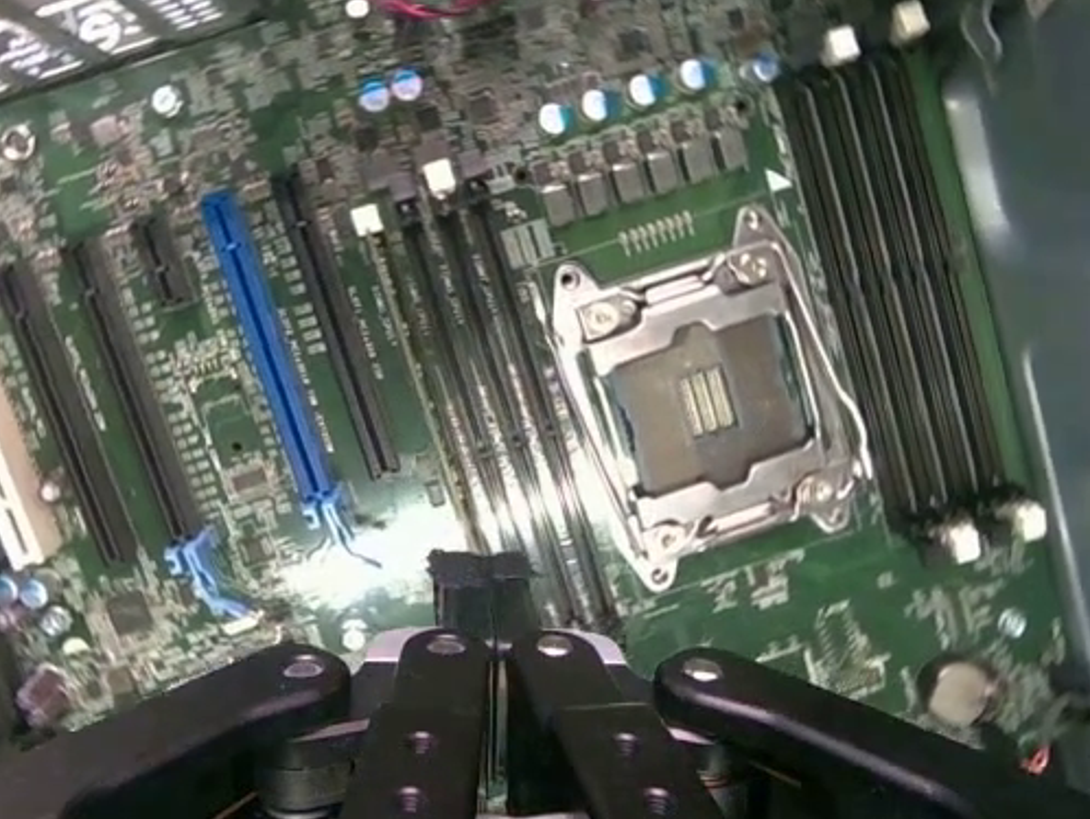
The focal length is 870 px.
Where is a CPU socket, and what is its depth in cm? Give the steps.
Position in the image: (721, 421)
Edges: (669, 269), (755, 533)
Apparent size = sqrt((755 - 669)**2 + (533 - 269)**2) = 278 px
True size ~ 8.4 cm
Distance = focal length * true size / apparent size = 870 * 8.4 / 278 = 26.3 cm
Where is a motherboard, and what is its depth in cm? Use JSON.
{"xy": [578, 277], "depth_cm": 25.0}
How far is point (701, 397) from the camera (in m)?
0.254
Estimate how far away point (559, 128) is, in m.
0.238
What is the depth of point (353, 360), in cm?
24.4
